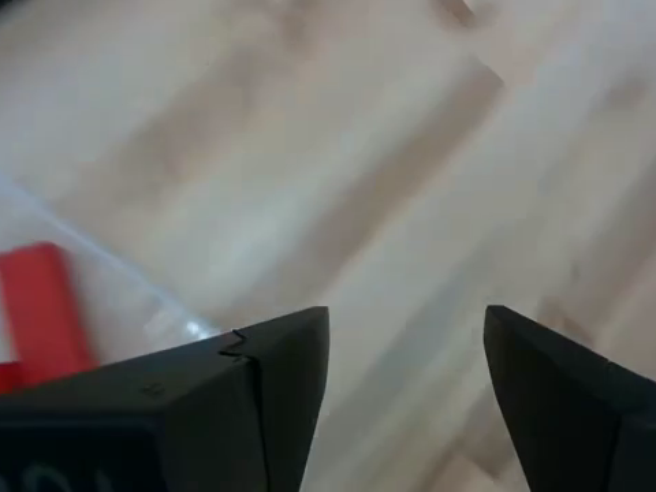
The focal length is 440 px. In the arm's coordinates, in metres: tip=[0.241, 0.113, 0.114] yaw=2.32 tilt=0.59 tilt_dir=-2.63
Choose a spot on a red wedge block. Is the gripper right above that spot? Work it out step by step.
Red wedge block: pixel (29, 268)
Where the gripper would land: (351, 341)
Gap right in the image ≈ -0.145 m
Gap up in the image ≈ 0.031 m
Image right, in the arm's axes = (cos(yaw), sin(yaw)) = (cos(2.32), sin(2.32)) = (-0.681, 0.732)
Image up, in the arm's axes = (-sin(yaw), cos(yaw)) = (-0.732, -0.681)
Move = gap right × image right + gap up × image up = -0.145 × (-0.681, 0.732) + 0.031 × (-0.732, -0.681) = (0.076, -0.127) m
Target = tip + move = (0.241, 0.113) + (0.076, -0.127) = (0.317, -0.014) m
Length of the move = √(0.076² + (-0.127)²) = 0.148 m
Lined up (within 0.02 m)? 0.148 ≥ 0.02, so no
